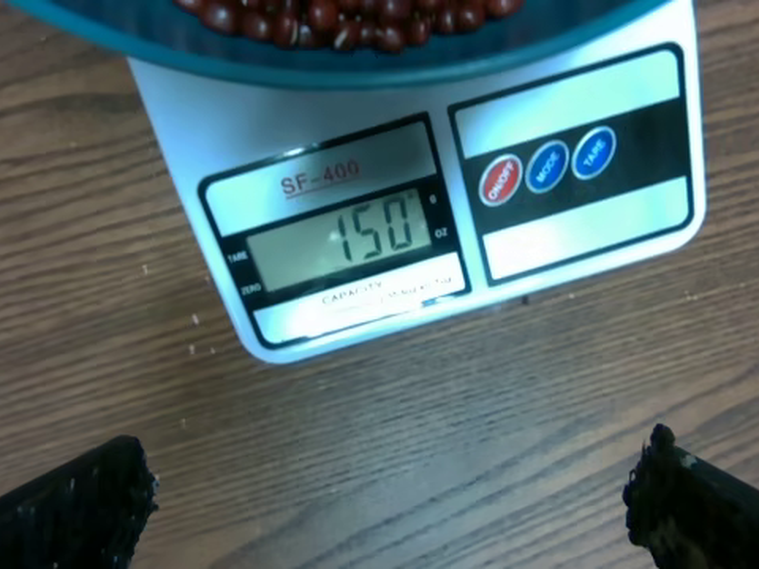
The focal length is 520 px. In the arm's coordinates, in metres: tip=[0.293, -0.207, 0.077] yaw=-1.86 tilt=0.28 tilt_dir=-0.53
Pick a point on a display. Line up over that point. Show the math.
Display: pixel (369, 234)
Going straight down, the gripper lands at: (383, 336)
Gap right in the image ≈ -0.005 m
Gap up in the image ≈ 0.036 m
Image right, in the arm's axes = (cos(yaw), sin(yaw)) = (cos(-1.86), sin(-1.86)) = (-0.285, -0.958)
Image up, in the arm's axes = (-sin(yaw), cos(yaw)) = (0.958, -0.285)
Move = gap right × image right + gap up × image up = -0.005 × (-0.285, -0.958) + 0.036 × (0.958, -0.285) = (0.036, -0.005) m
Target = tip + move = (0.293, -0.207) + (0.036, -0.005) = (0.329, -0.212) m
Distance to move = √(0.036² + (-0.005)²) = 0.036 m
Lined up already (within 0.02 m)? 0.036 ≥ 0.02, so no
